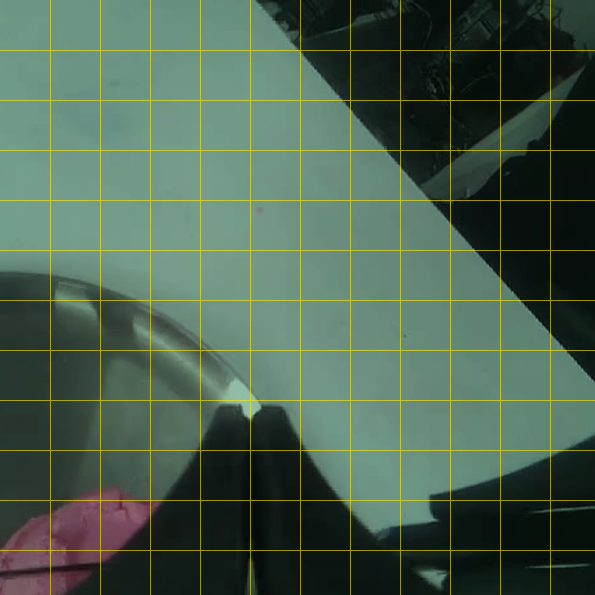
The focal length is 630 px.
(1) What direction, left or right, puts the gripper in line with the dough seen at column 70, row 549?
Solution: Left
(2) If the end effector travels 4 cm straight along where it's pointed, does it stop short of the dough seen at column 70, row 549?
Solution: Yes
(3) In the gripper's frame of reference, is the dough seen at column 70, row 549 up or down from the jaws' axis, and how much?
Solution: 9.1 cm down
